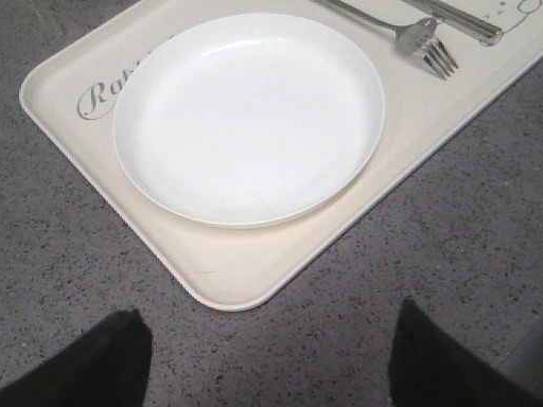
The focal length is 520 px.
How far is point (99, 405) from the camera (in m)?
0.091
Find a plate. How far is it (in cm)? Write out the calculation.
Location: (249, 119)
Edges: (116, 147), (383, 93)
Apparent size = sqrt((383 - 116)**2 + (147 - 93)**2) = 272 px
Real size ~ 18.3 cm
Depth = focal length * real size / apparent size = 520 * 18.3 / 272 = 35.0 cm
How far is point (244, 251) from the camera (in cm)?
32.1
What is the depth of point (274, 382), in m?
0.282
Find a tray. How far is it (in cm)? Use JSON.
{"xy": [230, 269], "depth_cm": 31.6}
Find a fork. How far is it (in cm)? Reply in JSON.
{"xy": [419, 41], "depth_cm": 37.6}
